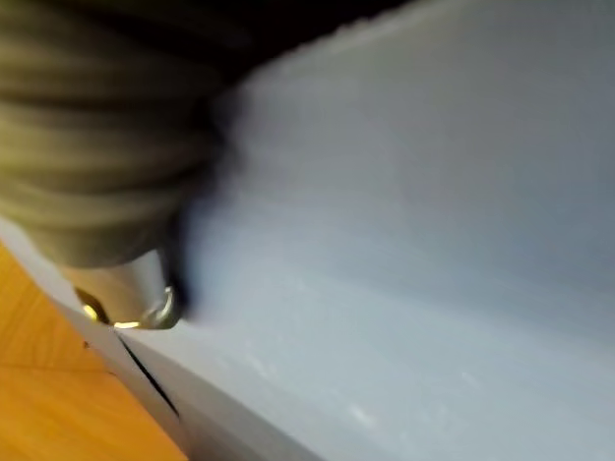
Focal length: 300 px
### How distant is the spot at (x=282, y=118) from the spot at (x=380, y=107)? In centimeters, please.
2.5 centimeters

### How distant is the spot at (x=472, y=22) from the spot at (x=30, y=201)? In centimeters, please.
7.0 centimeters

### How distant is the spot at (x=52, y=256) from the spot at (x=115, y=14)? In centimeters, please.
4.8 centimeters

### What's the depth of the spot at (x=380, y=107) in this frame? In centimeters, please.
6.8 centimeters

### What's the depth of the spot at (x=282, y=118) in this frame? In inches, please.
3.1 inches

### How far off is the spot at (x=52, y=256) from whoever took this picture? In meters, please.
0.061 meters

